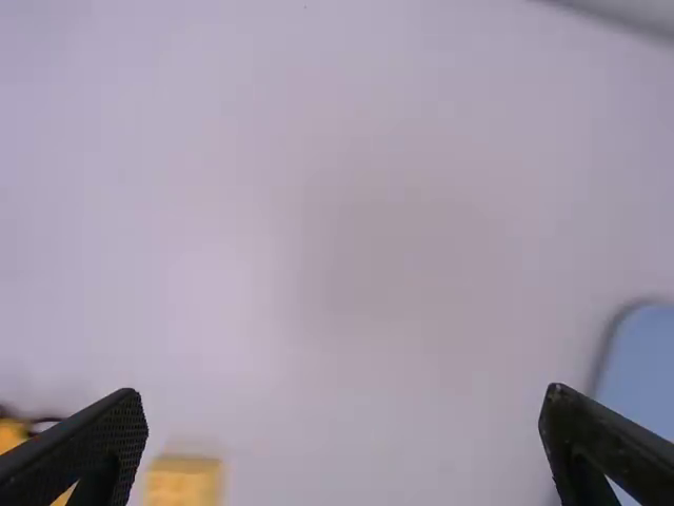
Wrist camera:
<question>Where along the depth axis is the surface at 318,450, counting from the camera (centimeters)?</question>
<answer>30.0 centimeters</answer>
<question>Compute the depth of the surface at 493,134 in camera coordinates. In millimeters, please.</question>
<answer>293 millimeters</answer>
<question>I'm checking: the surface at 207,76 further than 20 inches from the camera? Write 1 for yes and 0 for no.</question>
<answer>0</answer>
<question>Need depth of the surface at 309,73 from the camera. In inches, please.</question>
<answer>11.4 inches</answer>
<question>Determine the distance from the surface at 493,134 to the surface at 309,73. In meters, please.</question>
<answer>0.138 meters</answer>
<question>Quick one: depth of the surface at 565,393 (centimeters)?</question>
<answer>8.5 centimeters</answer>
